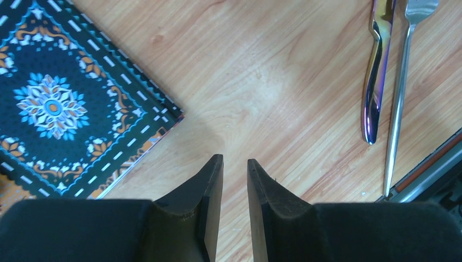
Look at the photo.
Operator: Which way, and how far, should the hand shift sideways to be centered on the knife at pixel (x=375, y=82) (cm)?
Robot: Right 12 centimetres
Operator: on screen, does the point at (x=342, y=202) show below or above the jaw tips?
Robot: Below
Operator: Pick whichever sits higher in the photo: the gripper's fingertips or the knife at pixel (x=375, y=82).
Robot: The knife at pixel (x=375, y=82)
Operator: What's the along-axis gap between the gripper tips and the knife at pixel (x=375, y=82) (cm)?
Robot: About 9 centimetres
